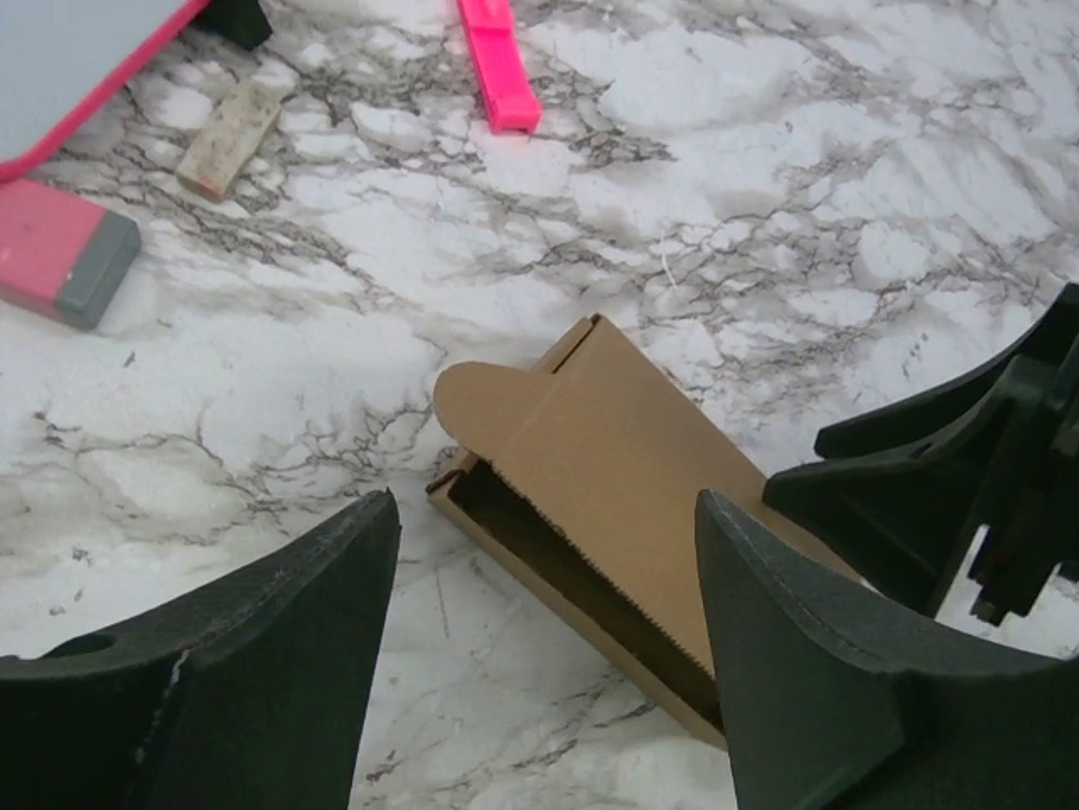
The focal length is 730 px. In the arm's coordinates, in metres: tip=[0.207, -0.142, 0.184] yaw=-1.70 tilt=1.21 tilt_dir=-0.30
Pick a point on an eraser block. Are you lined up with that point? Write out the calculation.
Eraser block: at (44, 248)
Going straight down, the gripper lands at: (384, 574)
Offset right in the picture: about -0.134 m
Offset up in the picture: about 0.109 m
Picture right, in the arm's axes = (cos(yaw), sin(yaw)) = (cos(-1.70), sin(-1.70)) = (-0.129, -0.992)
Picture up, in the arm's axes = (-sin(yaw), cos(yaw)) = (0.992, -0.129)
Move = offset right * picture right + offset up * picture up = -0.134 * (-0.129, -0.992) + 0.109 * (0.992, -0.129) = (0.125, 0.119) m
Goal = tip + move = (0.207, -0.142) + (0.125, 0.119) = (0.332, -0.023) m
Length of the move = sqrt(0.125^2 + 0.119^2) = 0.173 m
Lined up (within 0.02 m)? 0.173 >= 0.02, so no
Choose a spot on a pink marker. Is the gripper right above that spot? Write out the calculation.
Pink marker: at (511, 102)
Going straight down, the gripper lands at: (384, 574)
Offset right in the picture: about 0.042 m
Offset up in the picture: about 0.237 m
Picture right, in the arm's axes = (cos(yaw), sin(yaw)) = (cos(-1.70), sin(-1.70)) = (-0.129, -0.992)
Picture up, in the arm's axes = (-sin(yaw), cos(yaw)) = (0.992, -0.129)
Move = offset right * picture right + offset up * picture up = 0.042 * (-0.129, -0.992) + 0.237 * (0.992, -0.129) = (0.230, -0.072) m
Goal = tip + move = (0.207, -0.142) + (0.230, -0.072) = (0.437, -0.214) m
Length of the move = sqrt(0.230^2 + (-0.072)^2) = 0.241 m
Lined up (within 0.02 m)? 0.241 >= 0.02, so no
